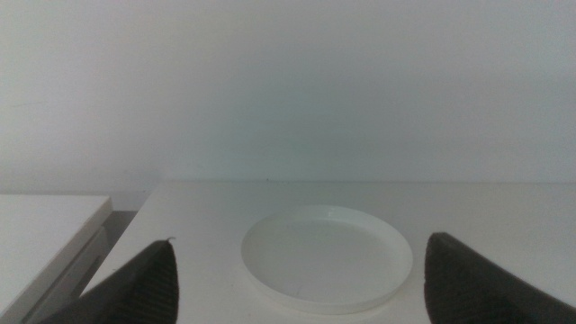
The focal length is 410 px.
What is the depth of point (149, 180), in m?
0.662
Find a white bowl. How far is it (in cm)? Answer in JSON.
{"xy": [326, 256], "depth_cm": 46.4}
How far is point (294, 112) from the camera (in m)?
0.615
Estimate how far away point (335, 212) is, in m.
0.527
